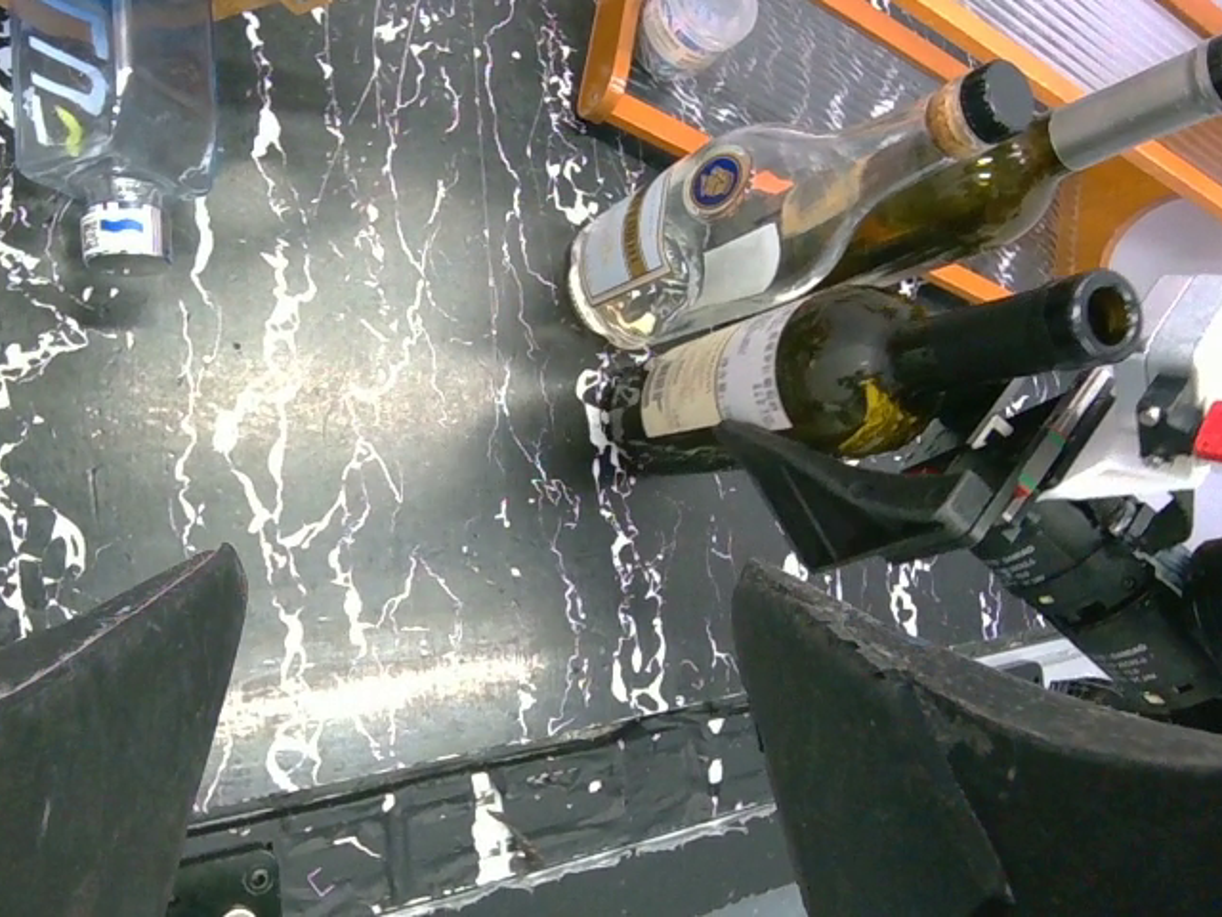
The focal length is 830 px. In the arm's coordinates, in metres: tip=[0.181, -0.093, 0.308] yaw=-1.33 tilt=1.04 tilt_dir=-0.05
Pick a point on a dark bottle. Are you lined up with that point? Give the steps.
Dark bottle: at (833, 371)
Going straight down, the gripper lands at: (230, 549)
Offset right in the picture: about 0.195 m
Offset up in the picture: about 0.072 m
Picture right, in the arm's axes = (cos(yaw), sin(yaw)) = (cos(-1.33), sin(-1.33)) = (0.238, -0.971)
Picture up, in the arm's axes = (-sin(yaw), cos(yaw)) = (0.971, 0.238)
Move = offset right * picture right + offset up * picture up = 0.195 * (0.238, -0.971) + 0.072 * (0.971, 0.238) = (0.116, -0.172) m
Goal = tip + move = (0.181, -0.093) + (0.116, -0.172) = (0.297, -0.265) m
Length of the move = sqrt(0.116^2 + (-0.172)^2) = 0.207 m
Lined up (within 0.02 m)? 0.207 >= 0.02, so no
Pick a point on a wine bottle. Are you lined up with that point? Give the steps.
Wine bottle: at (720, 239)
Going straight down, the gripper lands at: (230, 549)
Offset right in the picture: about 0.201 m
Offset up in the picture: about 0.149 m
Picture right, in the arm's axes = (cos(yaw), sin(yaw)) = (cos(-1.33), sin(-1.33)) = (0.238, -0.971)
Picture up, in the arm's axes = (-sin(yaw), cos(yaw)) = (0.971, 0.238)
Move = offset right * picture right + offset up * picture up = 0.201 * (0.238, -0.971) + 0.149 * (0.971, 0.238) = (0.193, -0.160) m
Goal = tip + move = (0.181, -0.093) + (0.193, -0.160) = (0.374, -0.253) m
Length of the move = sqrt(0.193^2 + (-0.160)^2) = 0.251 m
Lined up (within 0.02 m)? 0.251 >= 0.02, so no
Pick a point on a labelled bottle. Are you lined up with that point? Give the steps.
Labelled bottle: at (113, 58)
Going straight down, the gripper lands at: (230, 549)
Offset right in the picture: about -0.065 m
Offset up in the picture: about 0.187 m
Picture right, in the arm's axes = (cos(yaw), sin(yaw)) = (cos(-1.33), sin(-1.33)) = (0.238, -0.971)
Picture up, in the arm's axes = (-sin(yaw), cos(yaw)) = (0.971, 0.238)
Move = offset right * picture right + offset up * picture up = -0.065 * (0.238, -0.971) + 0.187 * (0.971, 0.238) = (0.166, 0.108) m
Goal = tip + move = (0.181, -0.093) + (0.166, 0.108) = (0.347, 0.015) m
Length of the move = sqrt(0.166^2 + 0.108^2) = 0.198 m
Lined up (within 0.02 m)? 0.198 >= 0.02, so no
